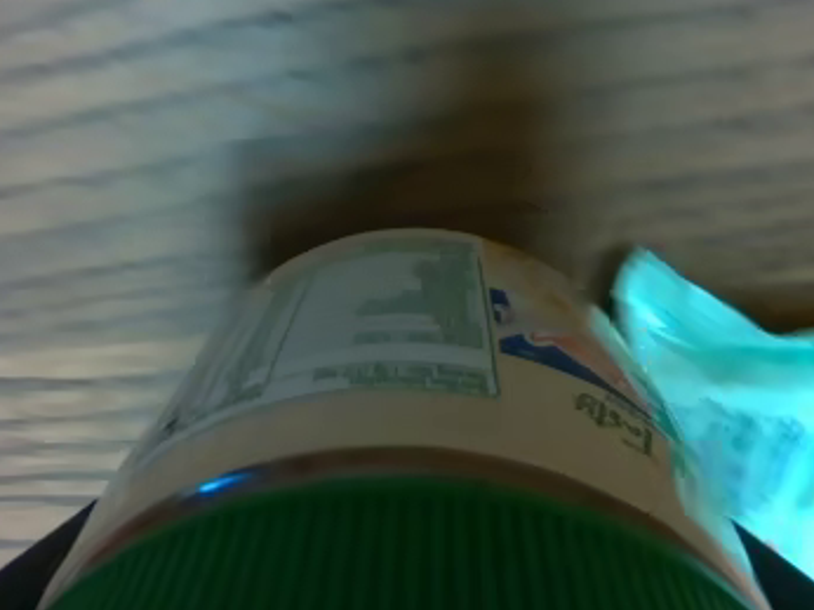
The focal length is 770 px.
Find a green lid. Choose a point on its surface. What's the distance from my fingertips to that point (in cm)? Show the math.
Where the fingertips would meet: at (413, 538), depth: about 9.5 cm
Green lid: at (391, 578), depth: about 5.5 cm
Ahead = object depth - fingertip depth = 5.5 - 9.5 = -4.0 cm
Right of the fingertips: about -0.1 cm
Down from the fingertips: about -1.2 cm
Distance = sqrt(ahead^2 + right^2 + down^2) = sqrt((-4.0)^2 + (-0.1)^2 + (-1.2)^2) = 4.2 cm
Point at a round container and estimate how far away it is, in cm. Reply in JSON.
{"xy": [403, 507], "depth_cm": 5.9}
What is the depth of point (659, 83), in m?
0.124
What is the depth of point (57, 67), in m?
0.123
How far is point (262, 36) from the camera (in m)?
0.122
